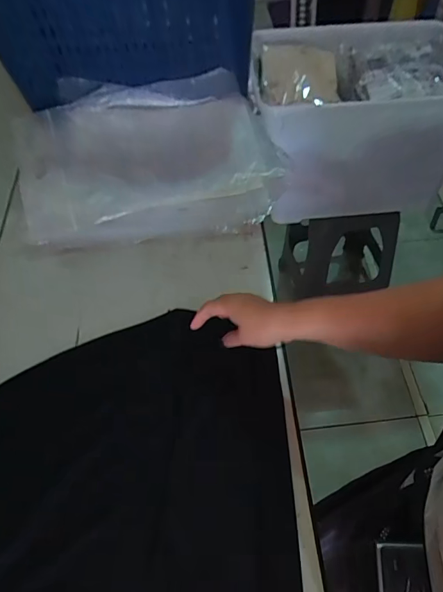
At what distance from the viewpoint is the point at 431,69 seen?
1066mm

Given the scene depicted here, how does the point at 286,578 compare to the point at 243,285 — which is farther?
the point at 243,285

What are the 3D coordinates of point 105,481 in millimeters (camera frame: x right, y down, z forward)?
(-130, 215, 454)

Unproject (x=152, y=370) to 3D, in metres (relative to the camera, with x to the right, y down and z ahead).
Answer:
(-0.089, 0.108, 0.562)

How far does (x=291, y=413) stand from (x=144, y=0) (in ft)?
2.388

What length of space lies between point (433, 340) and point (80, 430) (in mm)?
399

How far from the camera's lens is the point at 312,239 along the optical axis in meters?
1.282

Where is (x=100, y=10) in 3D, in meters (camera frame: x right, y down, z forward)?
(-0.180, -0.433, 0.804)

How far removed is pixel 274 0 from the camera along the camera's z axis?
1.815 meters

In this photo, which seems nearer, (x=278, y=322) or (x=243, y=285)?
(x=278, y=322)

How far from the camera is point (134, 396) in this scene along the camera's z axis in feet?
1.726

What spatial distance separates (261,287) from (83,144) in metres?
0.473

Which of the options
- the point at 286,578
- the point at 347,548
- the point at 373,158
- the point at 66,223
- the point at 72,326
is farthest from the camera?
the point at 373,158

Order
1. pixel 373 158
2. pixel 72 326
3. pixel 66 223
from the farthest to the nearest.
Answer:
pixel 373 158, pixel 66 223, pixel 72 326

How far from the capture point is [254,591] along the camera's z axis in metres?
0.410

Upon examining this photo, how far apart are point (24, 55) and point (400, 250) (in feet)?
4.615

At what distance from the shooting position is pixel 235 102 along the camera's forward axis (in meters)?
0.906

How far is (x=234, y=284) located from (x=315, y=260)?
791mm

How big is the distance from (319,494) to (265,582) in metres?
0.621

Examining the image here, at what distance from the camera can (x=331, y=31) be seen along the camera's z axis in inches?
45.13

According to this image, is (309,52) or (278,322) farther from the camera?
(309,52)

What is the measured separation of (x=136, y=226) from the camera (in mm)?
737

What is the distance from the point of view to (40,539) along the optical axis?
1.417 feet
